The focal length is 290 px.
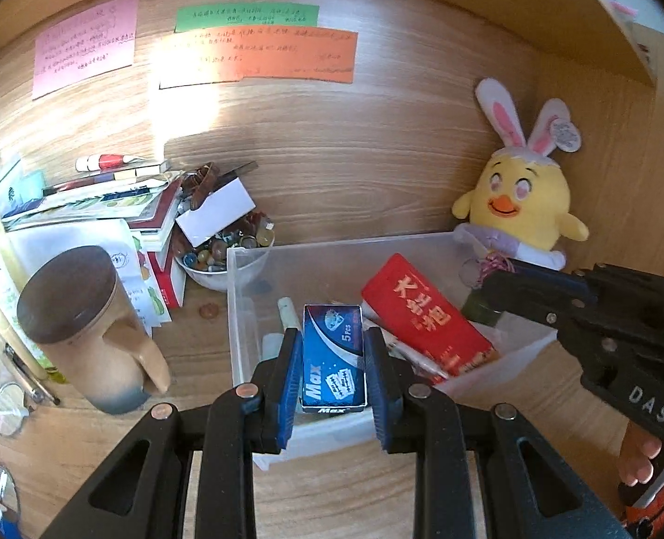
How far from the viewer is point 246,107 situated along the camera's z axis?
0.845 ft

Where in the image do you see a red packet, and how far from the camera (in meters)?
(427, 322), 0.229 meters

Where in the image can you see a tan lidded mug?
(87,327)

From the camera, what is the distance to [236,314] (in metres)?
0.177

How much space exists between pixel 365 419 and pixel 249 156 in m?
0.280

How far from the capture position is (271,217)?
345 mm

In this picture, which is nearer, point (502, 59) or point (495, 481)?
point (495, 481)

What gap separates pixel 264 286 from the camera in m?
0.266

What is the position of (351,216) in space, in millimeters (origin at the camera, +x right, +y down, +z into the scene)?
(26, -71, 381)

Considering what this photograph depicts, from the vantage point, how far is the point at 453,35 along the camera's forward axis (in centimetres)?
24.8

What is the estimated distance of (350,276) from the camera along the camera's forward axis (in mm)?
283

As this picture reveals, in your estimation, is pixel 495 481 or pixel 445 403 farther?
pixel 445 403

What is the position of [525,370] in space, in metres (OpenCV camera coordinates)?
(0.204, 0.108, 0.239)

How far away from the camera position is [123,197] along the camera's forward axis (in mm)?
175

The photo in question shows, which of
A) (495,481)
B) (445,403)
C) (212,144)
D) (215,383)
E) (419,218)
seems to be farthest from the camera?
(419,218)

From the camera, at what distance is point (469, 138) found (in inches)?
13.88

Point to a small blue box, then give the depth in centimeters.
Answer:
[333, 360], 11.9 centimeters

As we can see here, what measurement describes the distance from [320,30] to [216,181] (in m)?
0.194

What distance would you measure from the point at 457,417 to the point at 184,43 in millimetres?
343

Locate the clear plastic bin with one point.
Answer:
(241, 327)

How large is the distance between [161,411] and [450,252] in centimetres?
31.1
